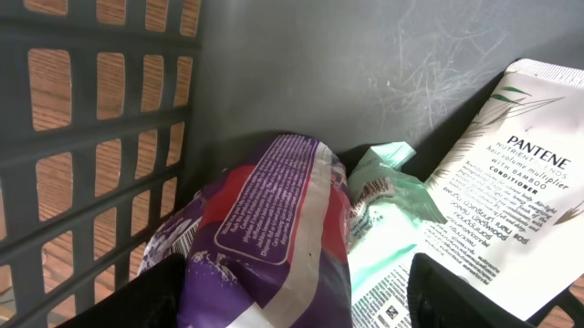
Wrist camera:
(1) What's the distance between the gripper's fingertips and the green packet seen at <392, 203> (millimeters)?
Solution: 47
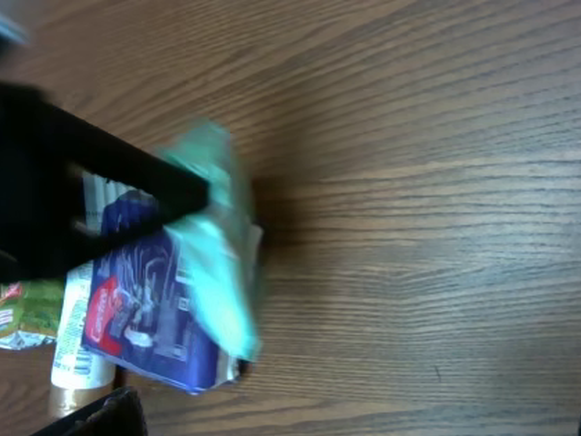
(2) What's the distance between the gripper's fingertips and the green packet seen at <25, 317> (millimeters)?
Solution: 406
